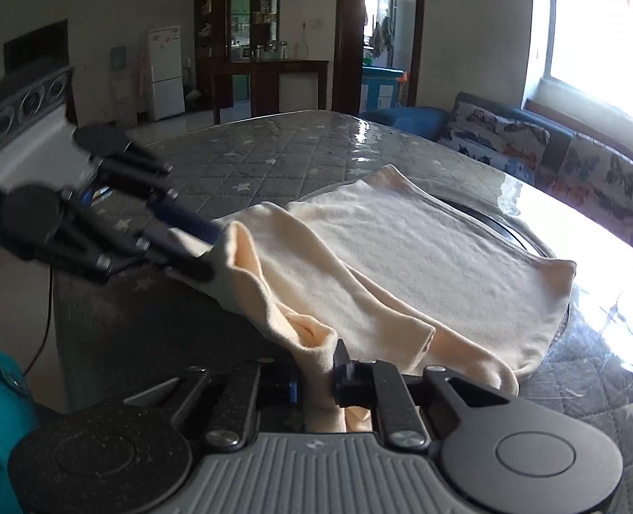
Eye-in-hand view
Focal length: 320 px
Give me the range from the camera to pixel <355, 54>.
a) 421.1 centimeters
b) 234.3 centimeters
b
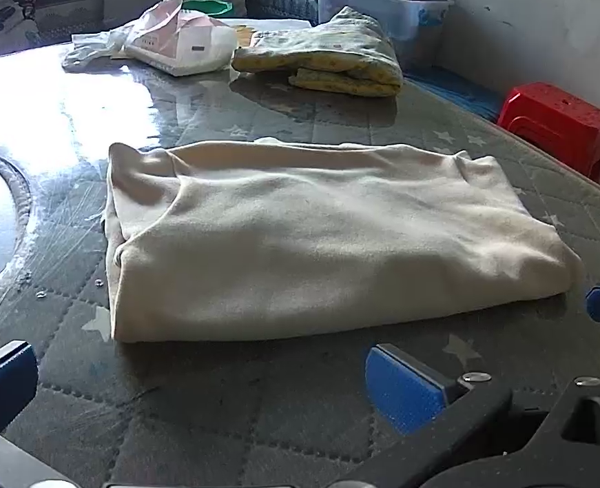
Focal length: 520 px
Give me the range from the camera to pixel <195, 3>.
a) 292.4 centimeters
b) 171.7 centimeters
b
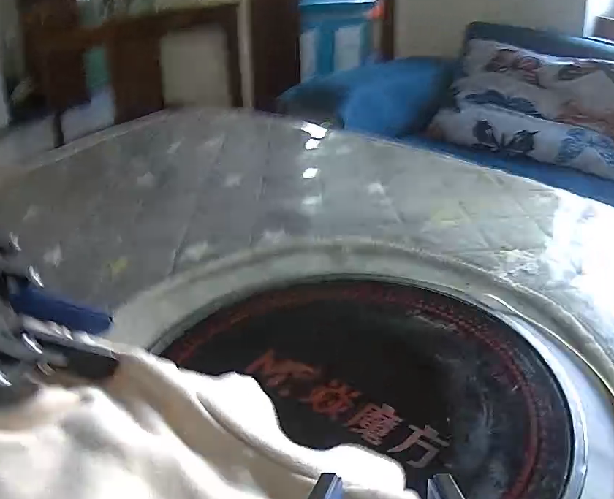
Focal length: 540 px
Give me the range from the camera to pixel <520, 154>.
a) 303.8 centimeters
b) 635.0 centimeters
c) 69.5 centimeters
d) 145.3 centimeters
d
